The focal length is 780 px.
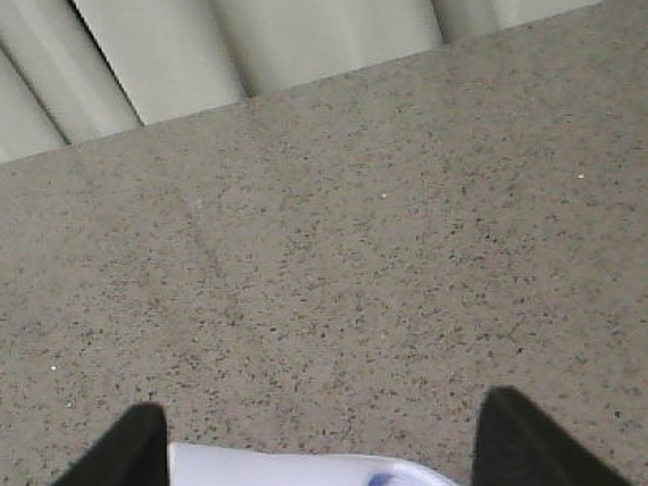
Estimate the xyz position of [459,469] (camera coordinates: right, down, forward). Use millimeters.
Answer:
(56, 94, 324)

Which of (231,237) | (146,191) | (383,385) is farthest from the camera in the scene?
(146,191)

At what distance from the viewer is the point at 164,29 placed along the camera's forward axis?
0.611 metres

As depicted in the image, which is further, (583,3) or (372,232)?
(583,3)

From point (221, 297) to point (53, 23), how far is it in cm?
29.8

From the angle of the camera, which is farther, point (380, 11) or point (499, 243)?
point (380, 11)

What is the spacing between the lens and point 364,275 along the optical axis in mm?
433

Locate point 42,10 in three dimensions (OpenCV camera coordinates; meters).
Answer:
(-0.219, -0.180, 0.606)

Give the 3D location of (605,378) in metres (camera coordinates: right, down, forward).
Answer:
(0.121, 0.058, 0.335)

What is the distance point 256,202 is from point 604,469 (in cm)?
44.5

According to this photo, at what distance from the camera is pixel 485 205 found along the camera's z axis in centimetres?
44.6

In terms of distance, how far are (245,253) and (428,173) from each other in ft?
0.409

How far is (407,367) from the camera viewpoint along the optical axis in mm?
375

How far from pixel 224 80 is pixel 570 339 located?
0.387m

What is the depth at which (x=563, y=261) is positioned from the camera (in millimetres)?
393

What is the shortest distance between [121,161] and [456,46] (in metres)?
0.281

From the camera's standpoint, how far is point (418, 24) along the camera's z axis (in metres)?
0.598

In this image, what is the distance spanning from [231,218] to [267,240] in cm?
4.5

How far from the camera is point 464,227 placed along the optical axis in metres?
0.436

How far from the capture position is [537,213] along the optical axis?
0.426 m

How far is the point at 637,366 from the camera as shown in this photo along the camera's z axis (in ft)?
1.097

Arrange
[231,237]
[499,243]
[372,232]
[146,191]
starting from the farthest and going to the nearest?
[146,191], [231,237], [372,232], [499,243]

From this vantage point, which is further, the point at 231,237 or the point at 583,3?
the point at 583,3
